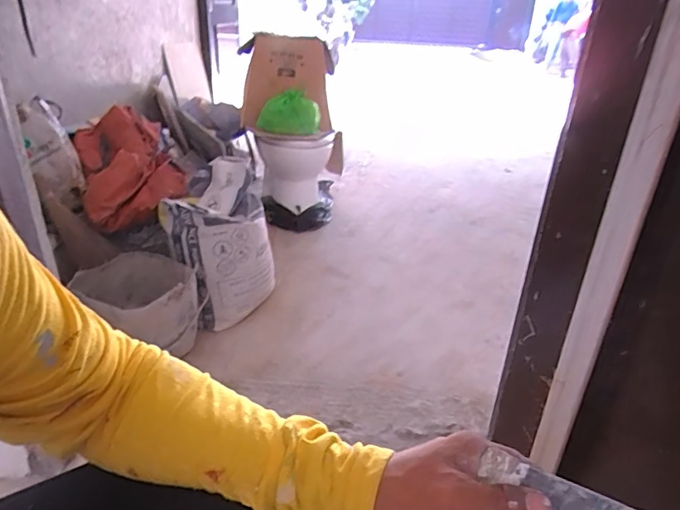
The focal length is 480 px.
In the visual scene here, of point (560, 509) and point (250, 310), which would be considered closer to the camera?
point (560, 509)

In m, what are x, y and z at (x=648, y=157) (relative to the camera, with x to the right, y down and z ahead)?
(0.232, -0.073, 0.358)

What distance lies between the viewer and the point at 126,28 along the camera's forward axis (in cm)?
233.9

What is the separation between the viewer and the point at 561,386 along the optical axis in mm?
476

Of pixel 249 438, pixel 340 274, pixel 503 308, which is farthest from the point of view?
pixel 340 274

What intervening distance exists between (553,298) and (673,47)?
0.863ft

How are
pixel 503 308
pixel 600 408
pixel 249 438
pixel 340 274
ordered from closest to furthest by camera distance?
1. pixel 249 438
2. pixel 600 408
3. pixel 503 308
4. pixel 340 274

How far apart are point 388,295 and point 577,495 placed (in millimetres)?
1601

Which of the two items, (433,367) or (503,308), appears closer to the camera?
(433,367)

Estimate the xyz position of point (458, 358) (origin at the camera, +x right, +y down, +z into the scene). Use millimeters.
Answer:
(382, 332, 1548)

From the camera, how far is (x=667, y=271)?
0.386 m

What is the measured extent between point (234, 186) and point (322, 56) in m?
1.009

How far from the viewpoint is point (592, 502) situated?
29.4cm

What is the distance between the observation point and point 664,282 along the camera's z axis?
1.277ft

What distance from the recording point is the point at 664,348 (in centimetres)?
40.0

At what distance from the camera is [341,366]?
4.983 ft

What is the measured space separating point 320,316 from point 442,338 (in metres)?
0.456

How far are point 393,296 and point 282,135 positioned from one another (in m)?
0.971

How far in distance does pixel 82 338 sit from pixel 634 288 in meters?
0.433

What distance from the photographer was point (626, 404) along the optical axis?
1.401 ft

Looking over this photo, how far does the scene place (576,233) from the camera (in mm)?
467

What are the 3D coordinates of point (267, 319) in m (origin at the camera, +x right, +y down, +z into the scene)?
(-0.260, 0.236, 1.764)

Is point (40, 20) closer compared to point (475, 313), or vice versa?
point (475, 313)
